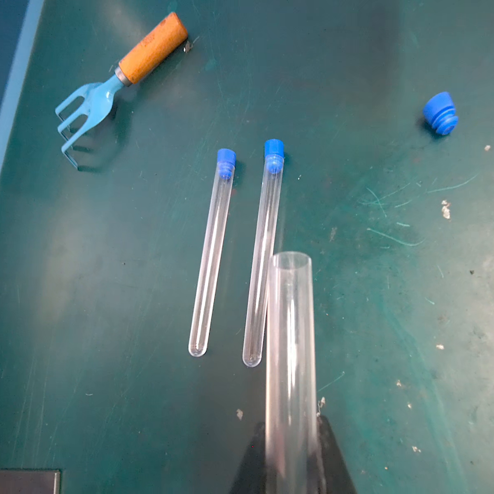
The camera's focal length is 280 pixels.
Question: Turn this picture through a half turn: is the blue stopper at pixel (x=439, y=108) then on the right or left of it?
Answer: left

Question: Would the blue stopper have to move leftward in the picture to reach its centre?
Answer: yes

